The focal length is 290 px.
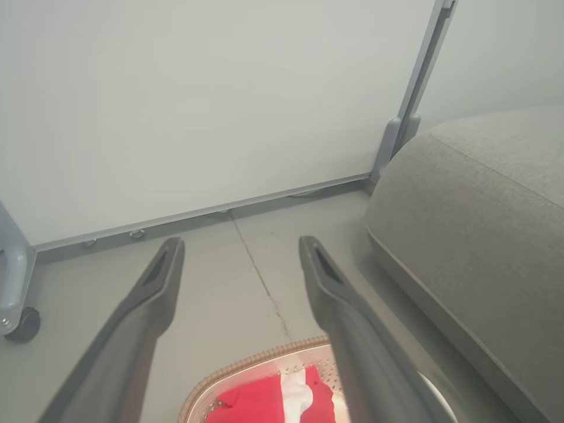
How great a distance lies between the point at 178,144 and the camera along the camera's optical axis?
0.574 m

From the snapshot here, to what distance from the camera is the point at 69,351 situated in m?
0.468

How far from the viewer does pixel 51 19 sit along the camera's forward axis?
371mm

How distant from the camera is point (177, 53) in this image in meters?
0.479

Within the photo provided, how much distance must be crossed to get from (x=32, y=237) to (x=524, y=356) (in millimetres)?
874

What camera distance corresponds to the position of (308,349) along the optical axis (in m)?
0.387

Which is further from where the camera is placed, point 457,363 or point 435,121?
point 435,121

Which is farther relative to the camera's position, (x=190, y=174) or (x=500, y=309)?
(x=190, y=174)

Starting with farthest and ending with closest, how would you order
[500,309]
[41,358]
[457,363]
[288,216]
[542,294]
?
[288,216], [457,363], [41,358], [500,309], [542,294]

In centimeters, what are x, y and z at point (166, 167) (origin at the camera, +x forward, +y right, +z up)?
(59.2, -24.6, 9.6)

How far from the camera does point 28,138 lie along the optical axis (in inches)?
17.24

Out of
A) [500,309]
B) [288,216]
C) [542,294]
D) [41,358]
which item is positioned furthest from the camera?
[288,216]

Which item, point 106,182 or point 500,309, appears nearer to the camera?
point 500,309

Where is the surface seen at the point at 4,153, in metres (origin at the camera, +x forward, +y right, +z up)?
(0.431, -0.477, 0.103)

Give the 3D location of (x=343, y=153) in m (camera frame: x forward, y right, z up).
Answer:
(0.815, 0.167, 0.159)

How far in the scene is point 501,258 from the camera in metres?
0.399

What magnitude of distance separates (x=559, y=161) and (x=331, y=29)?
0.440 meters

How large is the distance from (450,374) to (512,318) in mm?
204

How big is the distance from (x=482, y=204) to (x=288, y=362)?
0.344m

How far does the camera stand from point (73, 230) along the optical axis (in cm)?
57.4

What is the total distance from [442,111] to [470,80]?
0.105 meters

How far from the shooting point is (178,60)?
48.6cm

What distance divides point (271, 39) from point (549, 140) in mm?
472
